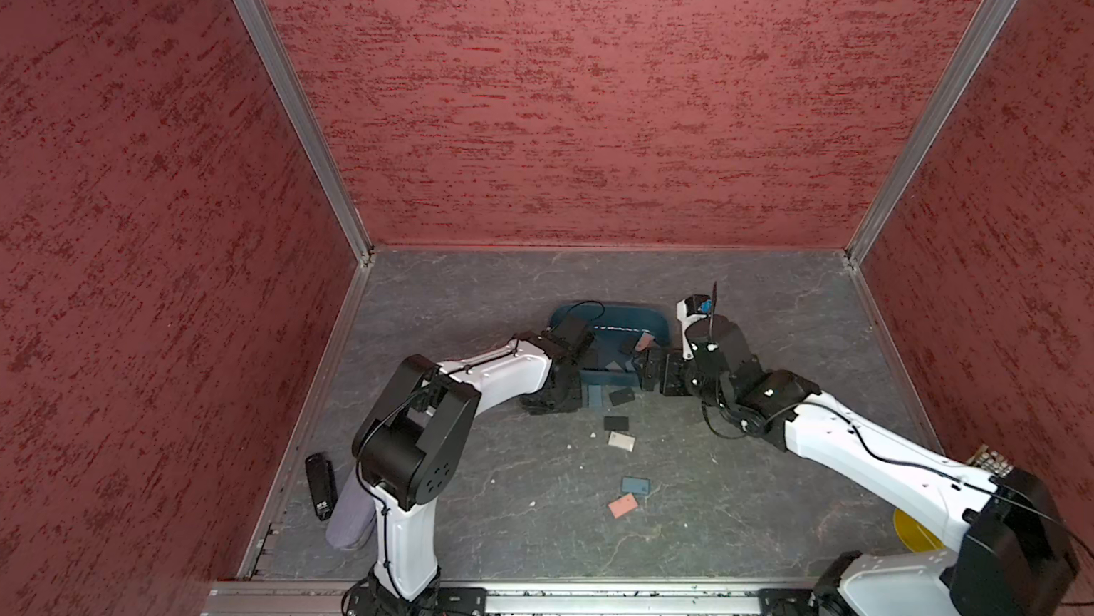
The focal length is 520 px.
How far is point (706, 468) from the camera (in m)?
0.90
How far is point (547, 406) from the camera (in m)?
0.84
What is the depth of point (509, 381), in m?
0.62
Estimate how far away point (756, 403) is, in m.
0.58
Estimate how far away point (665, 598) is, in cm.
78.3
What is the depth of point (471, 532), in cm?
83.3
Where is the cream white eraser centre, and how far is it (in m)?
(620, 439), 0.927 m
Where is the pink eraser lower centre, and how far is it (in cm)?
(627, 504), 85.4 cm
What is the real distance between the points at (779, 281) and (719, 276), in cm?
13.8
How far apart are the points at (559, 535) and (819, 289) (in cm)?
77.5
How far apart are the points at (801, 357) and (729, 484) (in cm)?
32.6
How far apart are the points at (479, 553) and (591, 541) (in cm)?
17.7
